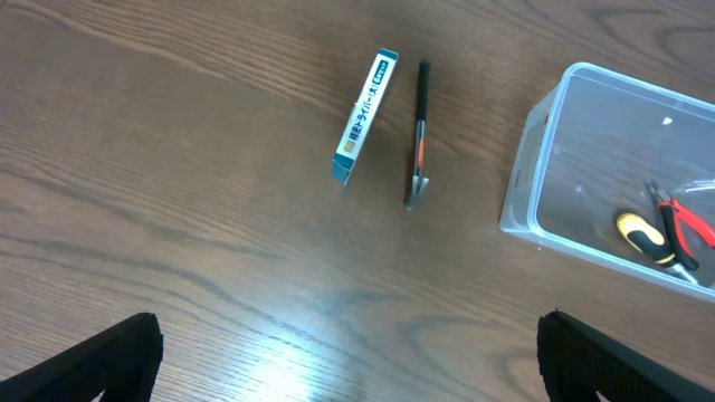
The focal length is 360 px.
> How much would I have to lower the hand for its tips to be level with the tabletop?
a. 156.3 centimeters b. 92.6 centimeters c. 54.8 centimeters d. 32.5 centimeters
d
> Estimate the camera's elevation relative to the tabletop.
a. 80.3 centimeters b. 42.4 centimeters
b
